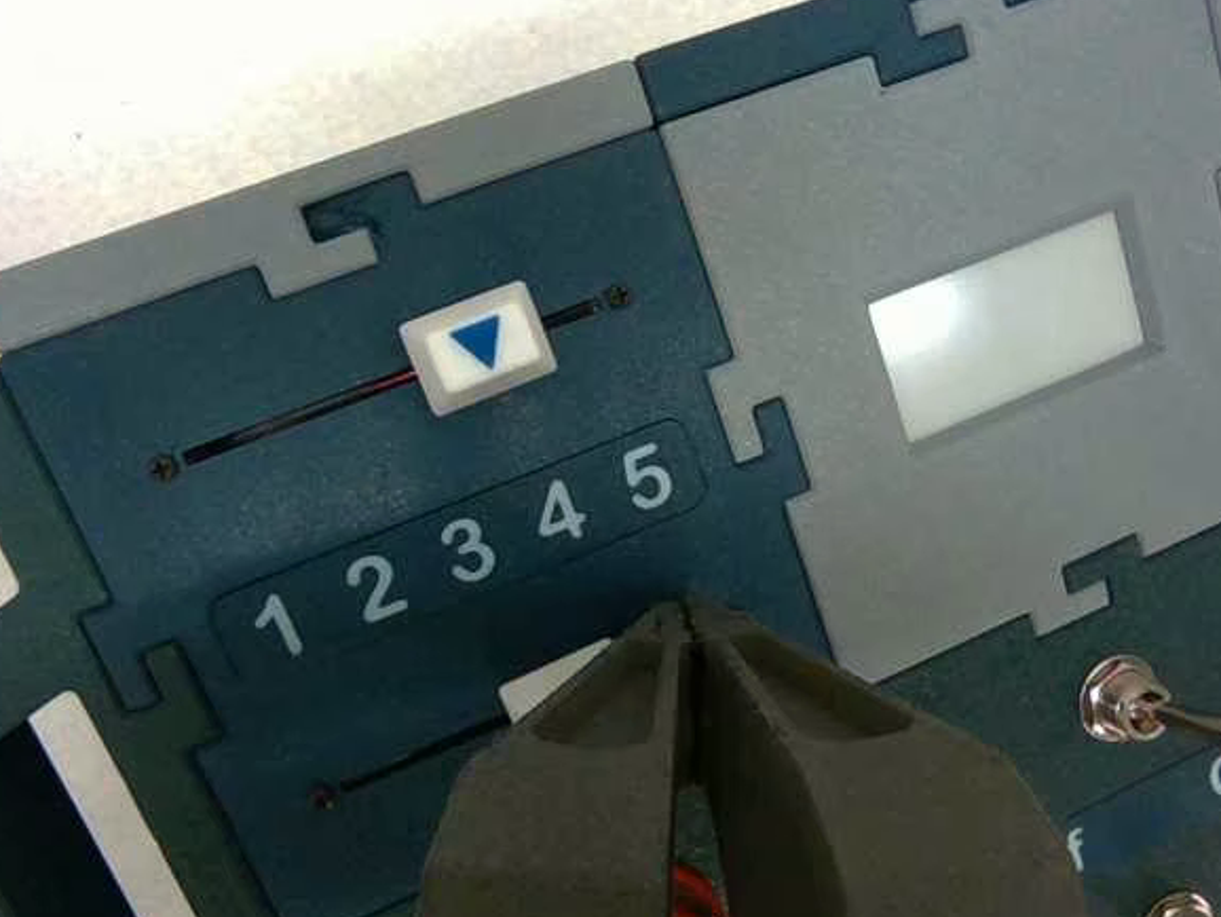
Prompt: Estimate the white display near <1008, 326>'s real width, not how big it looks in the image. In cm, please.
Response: 2.5 cm

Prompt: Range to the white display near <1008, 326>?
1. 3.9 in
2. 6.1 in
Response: 2. 6.1 in

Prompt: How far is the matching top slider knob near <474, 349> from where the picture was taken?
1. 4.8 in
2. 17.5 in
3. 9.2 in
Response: 1. 4.8 in

